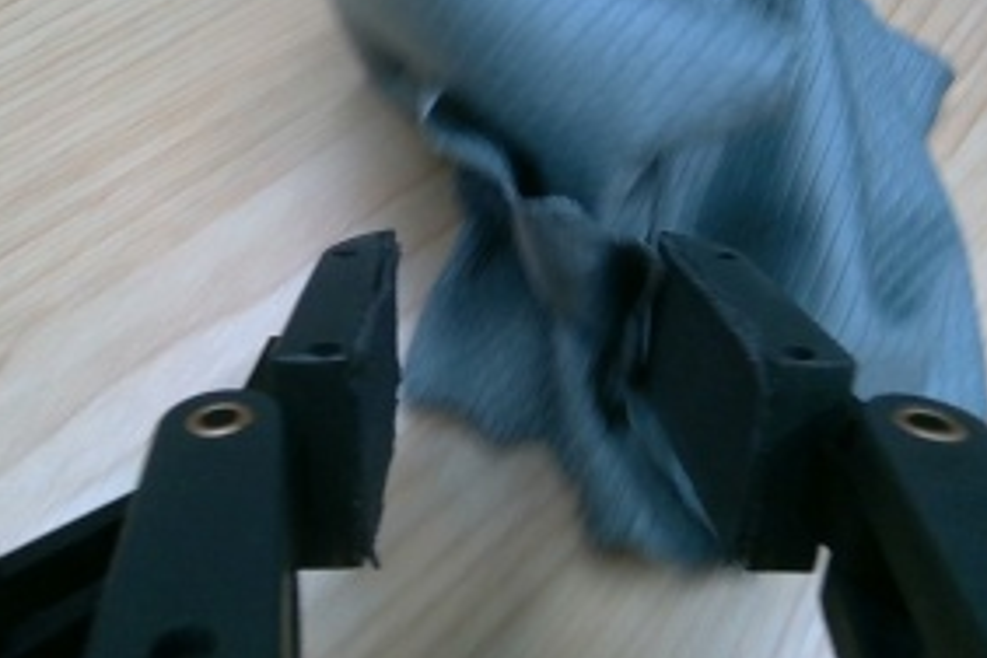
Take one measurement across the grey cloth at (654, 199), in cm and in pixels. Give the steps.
Actual span ≈ 7.8 cm
Edge pixels: (459, 236), (927, 148)
Span in the image = √((927 − 459)² + (236 − 148)²) = 476 px
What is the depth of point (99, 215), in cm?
14.1
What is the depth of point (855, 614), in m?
0.07
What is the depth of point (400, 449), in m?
0.12
